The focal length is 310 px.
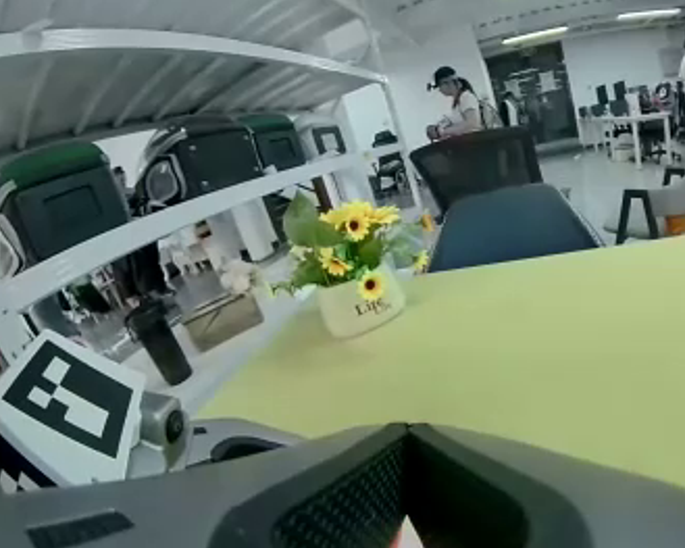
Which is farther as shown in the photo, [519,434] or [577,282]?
[577,282]

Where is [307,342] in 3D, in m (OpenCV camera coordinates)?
(-0.054, 0.102, 0.471)

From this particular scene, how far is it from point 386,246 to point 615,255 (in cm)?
35.3

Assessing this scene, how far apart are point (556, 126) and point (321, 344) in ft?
20.255

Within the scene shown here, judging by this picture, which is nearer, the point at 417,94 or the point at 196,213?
the point at 196,213

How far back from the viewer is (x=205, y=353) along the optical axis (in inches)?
32.89

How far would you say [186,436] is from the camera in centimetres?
18.2

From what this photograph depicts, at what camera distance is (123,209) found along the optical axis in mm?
690

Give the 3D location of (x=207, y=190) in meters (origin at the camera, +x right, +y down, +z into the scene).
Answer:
(-0.363, -0.218, 0.819)

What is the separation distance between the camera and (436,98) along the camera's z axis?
15.818ft

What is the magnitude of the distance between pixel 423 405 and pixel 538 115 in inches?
242.01

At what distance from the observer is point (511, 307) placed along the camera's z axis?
0.361m

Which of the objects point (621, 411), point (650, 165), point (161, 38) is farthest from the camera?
point (650, 165)

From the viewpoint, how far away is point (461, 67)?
4.466 metres

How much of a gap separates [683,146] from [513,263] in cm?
599.5

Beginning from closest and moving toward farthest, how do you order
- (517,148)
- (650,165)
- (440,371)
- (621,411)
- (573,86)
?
(621,411) → (440,371) → (517,148) → (650,165) → (573,86)

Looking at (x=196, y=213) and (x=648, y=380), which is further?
(x=196, y=213)

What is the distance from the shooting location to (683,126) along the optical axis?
2815 mm

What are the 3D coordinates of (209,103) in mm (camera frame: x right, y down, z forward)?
(-591, -718, 1248)

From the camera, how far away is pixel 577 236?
593 mm

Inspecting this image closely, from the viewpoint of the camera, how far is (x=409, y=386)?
30.7 centimetres

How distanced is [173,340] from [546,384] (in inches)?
29.27

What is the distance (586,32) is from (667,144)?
2698 millimetres
